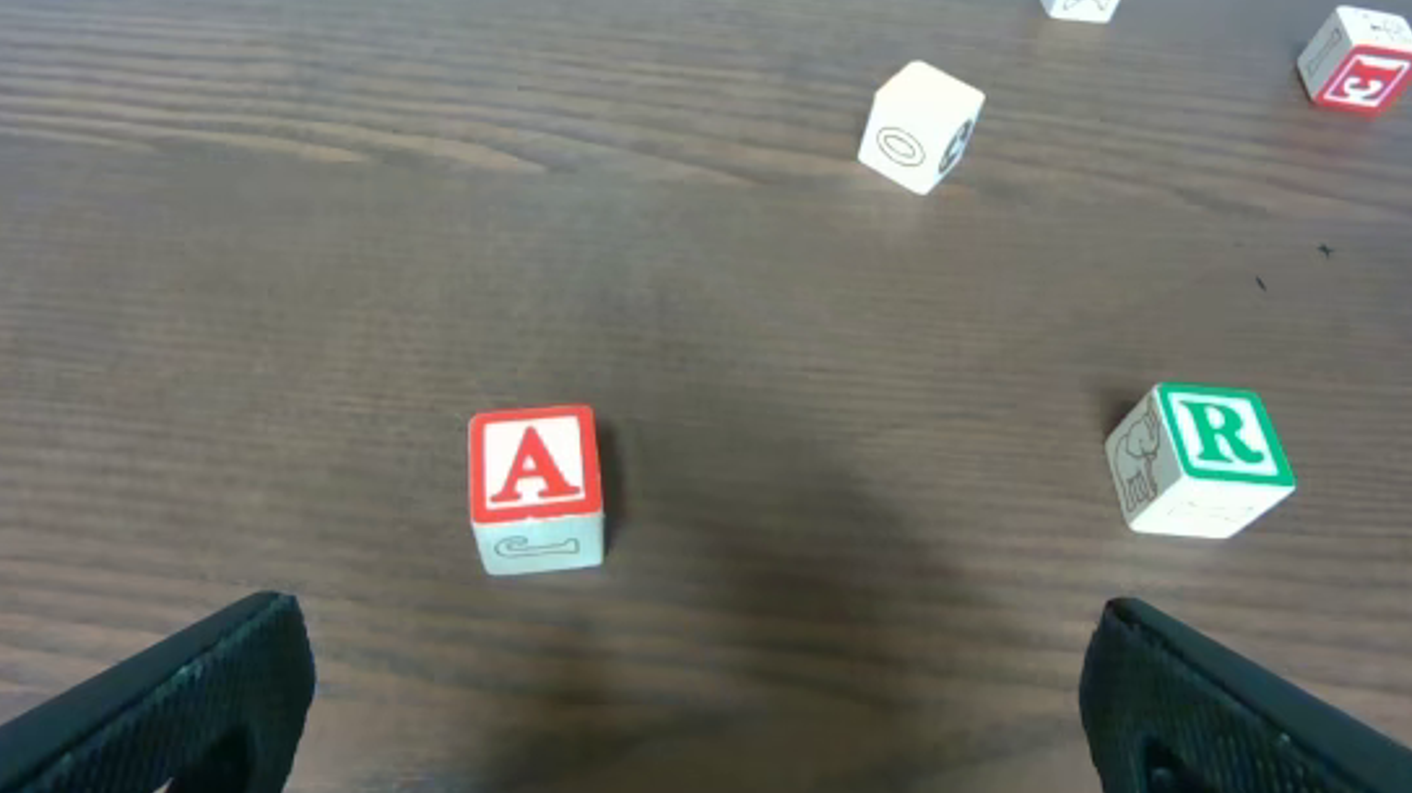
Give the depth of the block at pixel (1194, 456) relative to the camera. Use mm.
Maybe 213 mm.
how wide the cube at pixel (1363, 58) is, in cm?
About 4.2 cm across.
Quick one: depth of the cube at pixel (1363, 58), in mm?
The depth is 347 mm.
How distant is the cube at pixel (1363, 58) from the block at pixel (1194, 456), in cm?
It comes to 25.0 cm.
